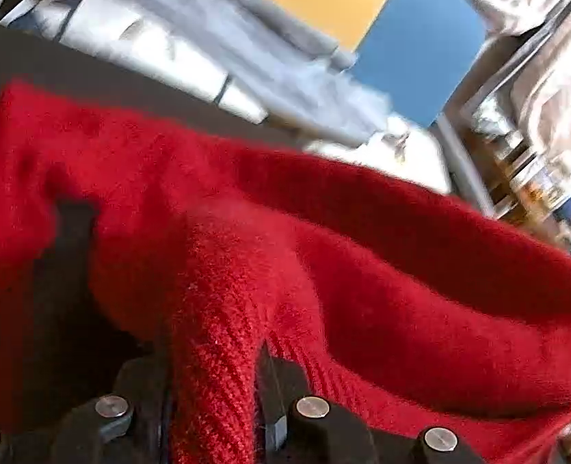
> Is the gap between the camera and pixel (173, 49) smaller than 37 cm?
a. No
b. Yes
a
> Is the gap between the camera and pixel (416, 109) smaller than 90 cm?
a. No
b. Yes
a
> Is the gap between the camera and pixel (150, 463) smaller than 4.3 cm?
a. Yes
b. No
b
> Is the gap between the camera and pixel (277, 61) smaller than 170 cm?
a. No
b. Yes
b
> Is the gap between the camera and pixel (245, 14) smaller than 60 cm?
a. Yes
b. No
b
